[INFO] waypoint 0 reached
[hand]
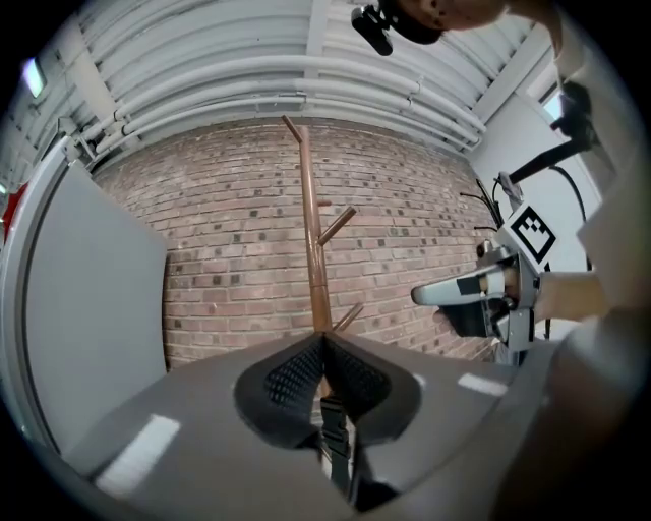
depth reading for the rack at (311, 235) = 284 mm
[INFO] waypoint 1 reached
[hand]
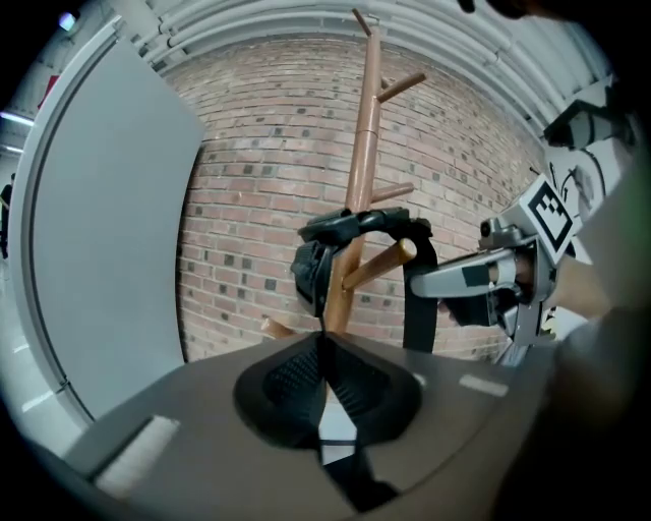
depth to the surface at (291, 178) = 499 mm
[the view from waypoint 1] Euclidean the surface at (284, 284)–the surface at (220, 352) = 480 mm
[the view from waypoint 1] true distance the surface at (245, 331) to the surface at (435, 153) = 1085 mm
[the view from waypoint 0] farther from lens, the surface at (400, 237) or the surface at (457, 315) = The surface at (400, 237)
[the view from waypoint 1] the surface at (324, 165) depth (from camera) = 494 mm
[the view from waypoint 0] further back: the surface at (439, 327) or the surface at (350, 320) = The surface at (439, 327)
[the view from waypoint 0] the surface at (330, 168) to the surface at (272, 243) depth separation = 167 mm
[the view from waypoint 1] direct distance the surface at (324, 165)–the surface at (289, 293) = 478 mm
